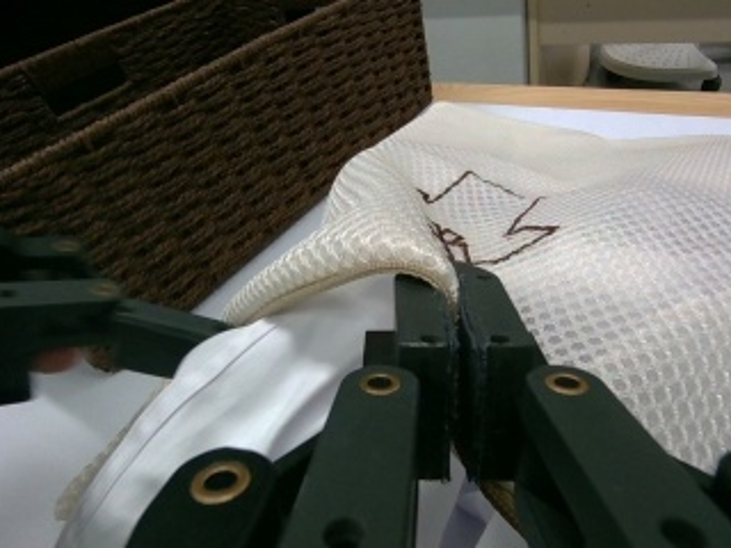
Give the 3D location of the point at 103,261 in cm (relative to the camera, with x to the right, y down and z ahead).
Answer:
(-13.8, -0.7, 27.1)

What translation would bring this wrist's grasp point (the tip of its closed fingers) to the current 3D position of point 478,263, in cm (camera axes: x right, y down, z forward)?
(2.1, -1.2, 5.1)

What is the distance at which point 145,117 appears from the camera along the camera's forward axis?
26.9 cm

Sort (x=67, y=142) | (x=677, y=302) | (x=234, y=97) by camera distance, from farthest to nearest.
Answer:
(x=234, y=97) > (x=67, y=142) > (x=677, y=302)

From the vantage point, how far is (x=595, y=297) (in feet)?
0.439

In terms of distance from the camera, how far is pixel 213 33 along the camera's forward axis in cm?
55.2

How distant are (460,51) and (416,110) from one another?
1.098m

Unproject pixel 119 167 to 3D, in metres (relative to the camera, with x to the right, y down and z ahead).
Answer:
(-0.127, -0.055, 0.265)

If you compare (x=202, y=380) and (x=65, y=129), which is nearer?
(x=202, y=380)

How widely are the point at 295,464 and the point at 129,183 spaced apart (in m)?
0.248

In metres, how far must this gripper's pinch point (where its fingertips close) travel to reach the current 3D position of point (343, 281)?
0.022

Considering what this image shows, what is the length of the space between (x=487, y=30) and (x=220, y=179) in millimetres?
1277

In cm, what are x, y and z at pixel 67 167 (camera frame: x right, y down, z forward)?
(-14.3, -5.1, 24.8)

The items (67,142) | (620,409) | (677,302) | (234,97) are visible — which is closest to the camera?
(620,409)

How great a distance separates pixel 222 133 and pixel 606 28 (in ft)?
4.287

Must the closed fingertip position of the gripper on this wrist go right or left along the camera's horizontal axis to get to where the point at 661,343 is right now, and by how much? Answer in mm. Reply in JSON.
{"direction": "right", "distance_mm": 57}

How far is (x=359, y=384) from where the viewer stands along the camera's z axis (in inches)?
2.80

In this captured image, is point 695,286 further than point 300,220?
No

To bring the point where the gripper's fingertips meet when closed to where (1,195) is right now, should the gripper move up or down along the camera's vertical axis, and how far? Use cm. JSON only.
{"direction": "up", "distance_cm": 4.4}

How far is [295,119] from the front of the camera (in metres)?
0.348

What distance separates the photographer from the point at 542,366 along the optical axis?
0.240ft

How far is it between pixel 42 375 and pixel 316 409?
0.276 metres

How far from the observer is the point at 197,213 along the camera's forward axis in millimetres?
306

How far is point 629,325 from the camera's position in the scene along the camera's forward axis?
12.4 centimetres

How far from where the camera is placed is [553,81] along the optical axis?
4.944 feet

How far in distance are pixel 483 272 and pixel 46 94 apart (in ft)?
1.599

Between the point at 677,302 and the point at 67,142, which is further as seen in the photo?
the point at 67,142
